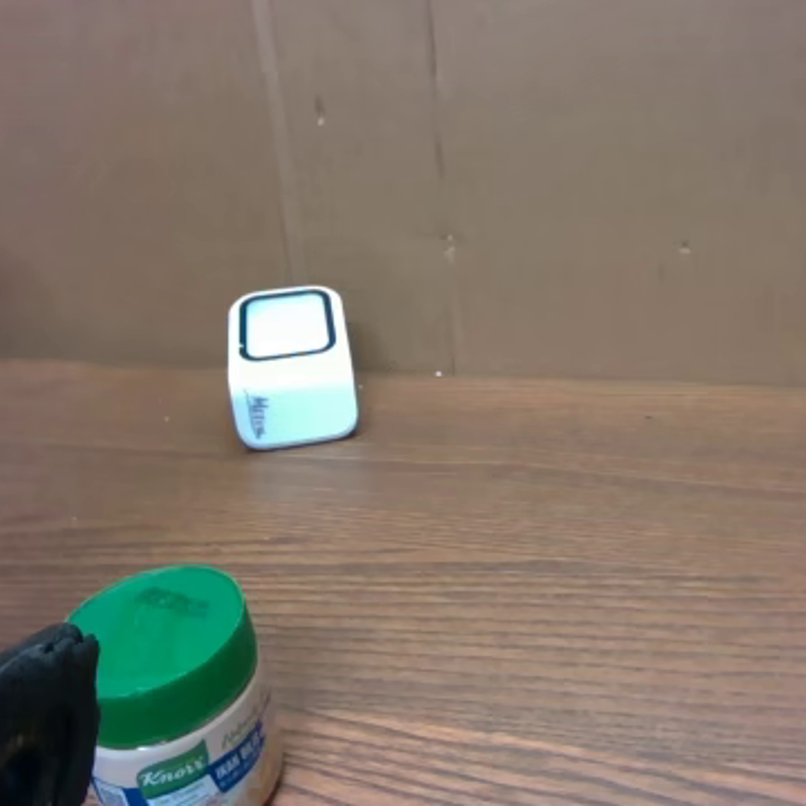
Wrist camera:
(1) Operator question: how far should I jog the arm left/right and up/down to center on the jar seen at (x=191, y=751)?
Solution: Left 10.0 cm; down 13.7 cm
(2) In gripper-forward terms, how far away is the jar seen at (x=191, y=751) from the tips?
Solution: 9.9 cm
